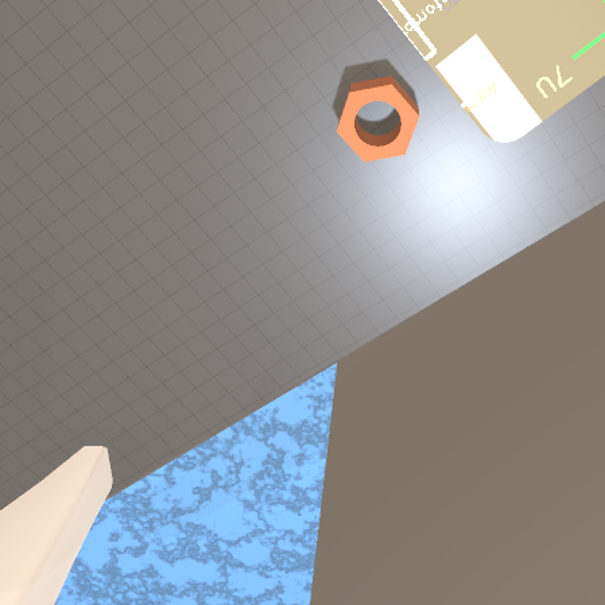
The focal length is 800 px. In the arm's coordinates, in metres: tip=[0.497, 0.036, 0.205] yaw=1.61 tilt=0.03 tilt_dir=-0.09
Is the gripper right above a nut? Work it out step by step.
Nut: at (377, 142)
Spot straight below the gripper: (392, 105)
Offset right in the picture ~ -0.005 m
Offset up in the picture ~ -0.012 m
Picture right, in the arm's axes = (cos(yaw), sin(yaw)) = (cos(1.61), sin(1.61)) = (-0.039, 0.999)
Picture up, in the arm's axes = (-sin(yaw), cos(yaw)) = (-0.999, -0.039)
Move = offset right * picture right + offset up * picture up = -0.005 * (-0.039, 0.999) + (-0.012) * (-0.999, -0.039) = (0.012, -0.005) m
New position = tip + move = (0.497, 0.036) + (0.012, -0.005) = (0.509, 0.031) m
Distance to move = sqrt(0.012**2 + (-0.005)**2) = 0.013 m
Lined up (within 0.02 m)? 0.013 < 0.02, so yes
